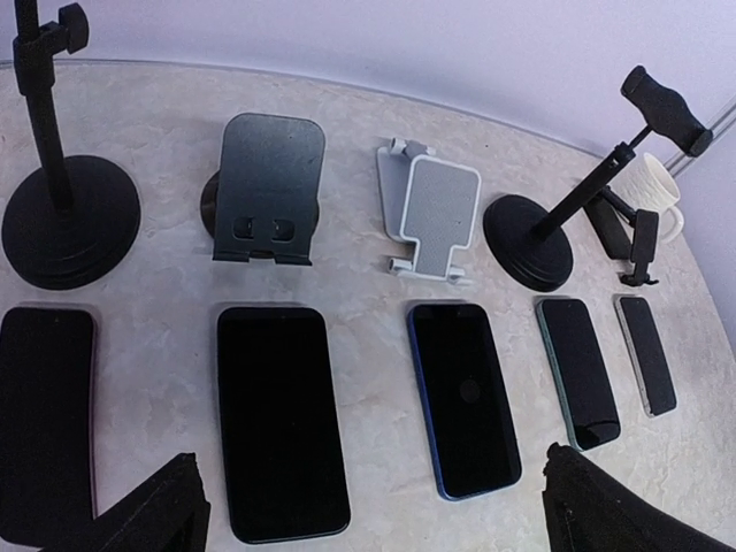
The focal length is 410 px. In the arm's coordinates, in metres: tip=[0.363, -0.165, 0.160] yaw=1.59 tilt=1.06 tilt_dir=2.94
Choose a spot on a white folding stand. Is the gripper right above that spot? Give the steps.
White folding stand: at (430, 194)
Spot straight below the gripper: (284, 491)
Error right in the picture ≈ 0.090 m
Error up in the picture ≈ 0.211 m
Picture right, in the arm's axes = (cos(yaw), sin(yaw)) = (cos(1.59), sin(1.59)) = (-0.019, 1.000)
Picture up, in the arm's axes = (-sin(yaw), cos(yaw)) = (-1.000, -0.019)
Move = error right · picture right + error up · picture up = 0.090 · (-0.019, 1.000) + 0.211 · (-1.000, -0.019) = (-0.213, 0.086) m
Target = tip + move = (0.363, -0.165) + (-0.213, 0.086) = (0.150, -0.079) m
Length of the move = √((-0.213)² + 0.086²) = 0.230 m
Lined up (within 0.02 m)? 0.230 ≥ 0.02, so no
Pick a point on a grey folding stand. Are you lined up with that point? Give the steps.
Grey folding stand: at (259, 207)
Spot straight below the gripper: (284, 491)
Error right in the picture ≈ -0.036 m
Error up in the picture ≈ 0.175 m
Picture right, in the arm's axes = (cos(yaw), sin(yaw)) = (cos(1.59), sin(1.59)) = (-0.019, 1.000)
Picture up, in the arm's axes = (-sin(yaw), cos(yaw)) = (-1.000, -0.019)
Move = error right · picture right + error up · picture up = -0.036 · (-0.019, 1.000) + 0.175 · (-1.000, -0.019) = (-0.174, -0.039) m
Target = tip + move = (0.363, -0.165) + (-0.174, -0.039) = (0.189, -0.204) m
Length of the move = √((-0.174)² + (-0.039)²) = 0.178 m
Lined up (within 0.02 m)? 0.178 ≥ 0.02, so no
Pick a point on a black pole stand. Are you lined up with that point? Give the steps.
Black pole stand: at (524, 236)
Spot straight below the gripper: (284, 491)
Error right in the picture ≈ 0.215 m
Error up in the picture ≈ 0.228 m
Picture right, in the arm's axes = (cos(yaw), sin(yaw)) = (cos(1.59), sin(1.59)) = (-0.019, 1.000)
Picture up, in the arm's axes = (-sin(yaw), cos(yaw)) = (-1.000, -0.019)
Move = error right · picture right + error up · picture up = 0.215 · (-0.019, 1.000) + 0.228 · (-1.000, -0.019) = (-0.232, 0.211) m
Target = tip + move = (0.363, -0.165) + (-0.232, 0.211) = (0.131, 0.046) m
Length of the move = √((-0.232)² + 0.211²) = 0.314 m
Lined up (within 0.02 m)? 0.314 ≥ 0.02, so no
